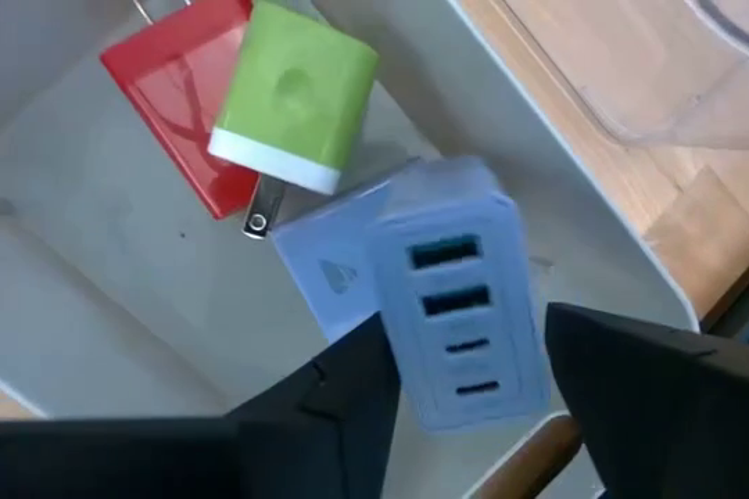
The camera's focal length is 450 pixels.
<question>Suppose a tracker confused the two and placed the pale blue plug block at (454, 312) at the green-and-white block at (291, 94)'s location. In the image, is its error toward the right or left?</question>
<answer>left</answer>
<question>Trimming the picture strip by strip from its top, does the green-and-white block at (291, 94) survive longer than the pale blue plug block at (454, 312)?</question>
<answer>no</answer>
<question>If the green-and-white block at (291, 94) were nudged slightly to the left from the camera's view, would the green-and-white block at (291, 94) and the pale blue plug block at (454, 312) end up further apart or closer together?</question>
<answer>further apart</answer>
